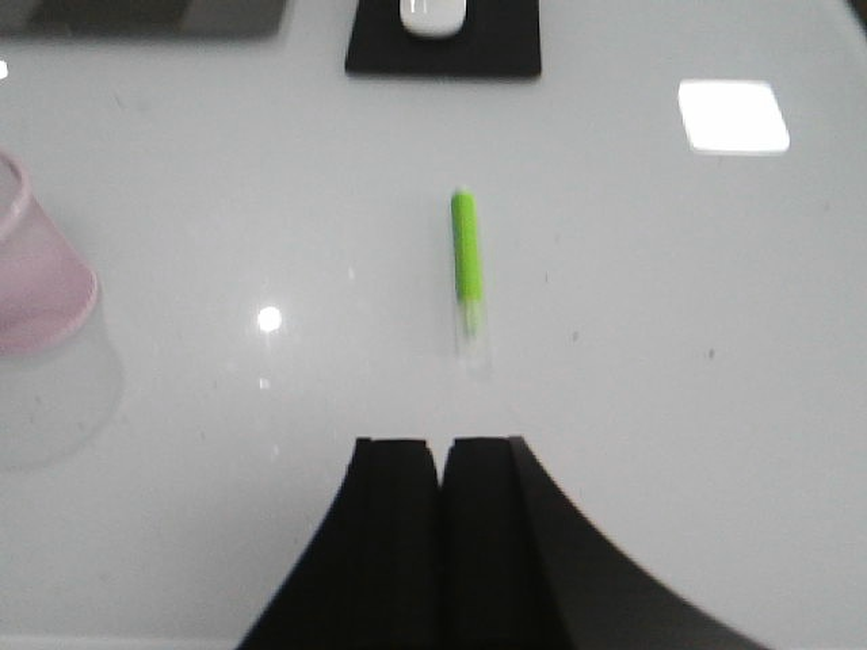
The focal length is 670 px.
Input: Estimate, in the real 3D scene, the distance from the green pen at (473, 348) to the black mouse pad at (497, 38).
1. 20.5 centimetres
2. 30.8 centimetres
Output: 2
